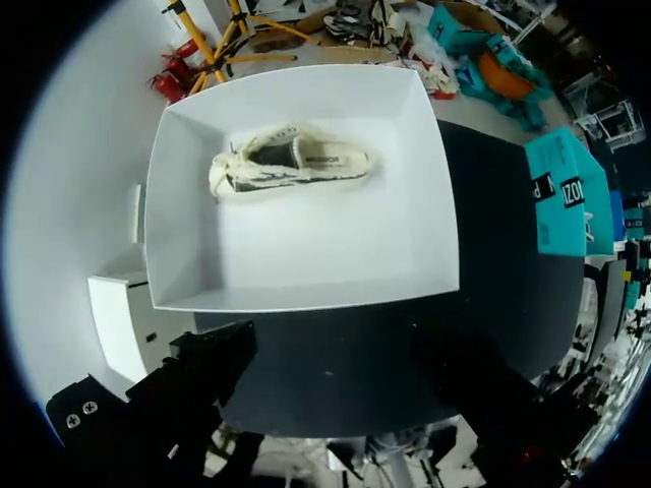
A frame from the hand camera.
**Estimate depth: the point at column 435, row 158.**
223 mm.

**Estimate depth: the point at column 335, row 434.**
354 mm.

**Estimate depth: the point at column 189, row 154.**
271 mm.

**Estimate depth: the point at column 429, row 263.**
277 mm.

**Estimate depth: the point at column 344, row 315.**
348 mm.

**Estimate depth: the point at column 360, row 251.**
335 mm.

